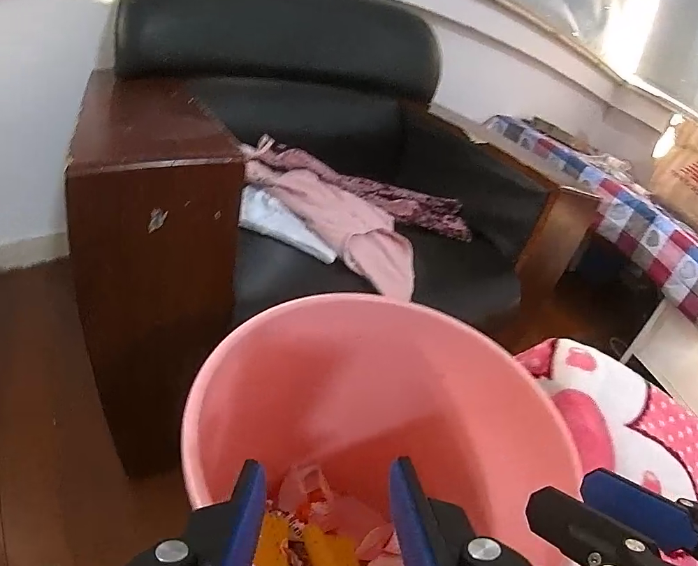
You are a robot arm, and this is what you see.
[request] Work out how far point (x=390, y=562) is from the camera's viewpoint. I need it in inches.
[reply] Maybe 11.3in.
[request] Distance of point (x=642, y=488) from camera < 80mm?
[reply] no
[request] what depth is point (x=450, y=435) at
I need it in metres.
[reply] About 0.317m from the camera.
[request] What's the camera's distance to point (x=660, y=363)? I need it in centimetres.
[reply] Maybe 114.0cm.
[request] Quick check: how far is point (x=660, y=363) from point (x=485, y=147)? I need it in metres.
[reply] The distance is about 0.965m.
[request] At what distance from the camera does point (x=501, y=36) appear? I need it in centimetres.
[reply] Depth: 127.9cm.
